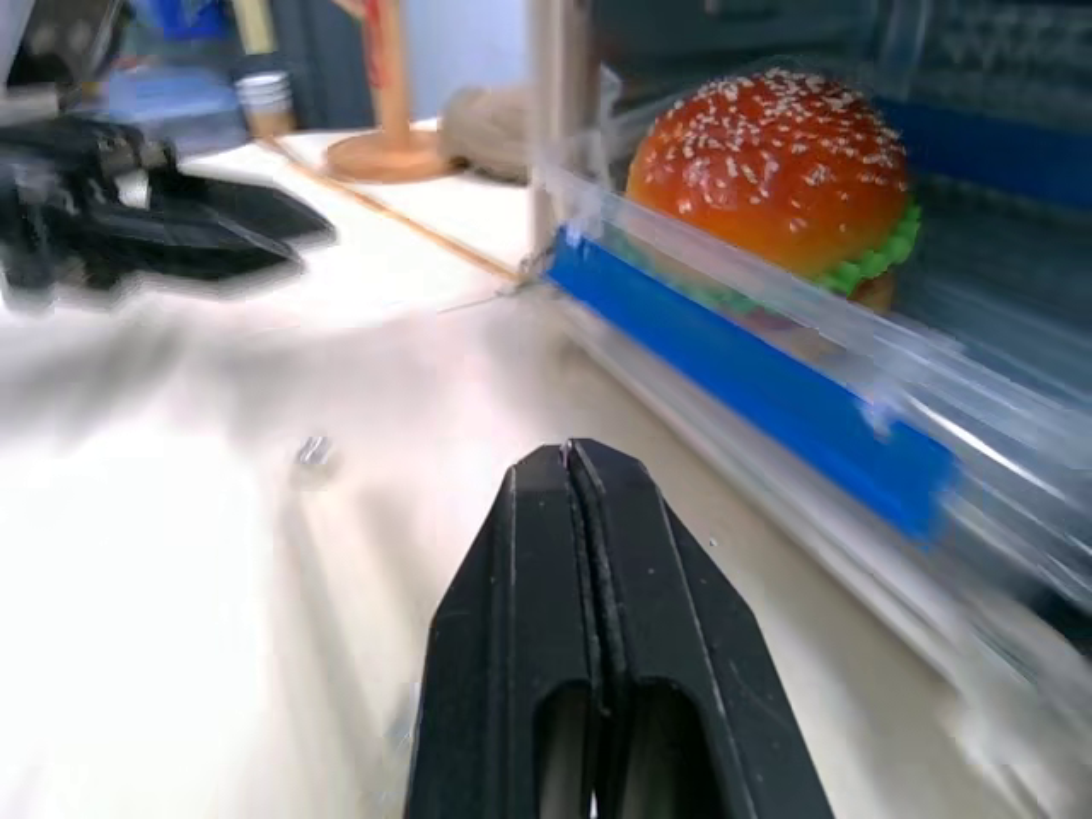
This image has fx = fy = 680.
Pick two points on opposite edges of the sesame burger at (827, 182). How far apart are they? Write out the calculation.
Real size ≈ 9.5 cm
Edge pixels: (667, 110), (919, 224)
Size in pixels = √((919 − 667)² + (224 − 110)²) = 277 px
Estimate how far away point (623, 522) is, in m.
0.07
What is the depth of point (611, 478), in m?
0.08
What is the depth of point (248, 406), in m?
0.29
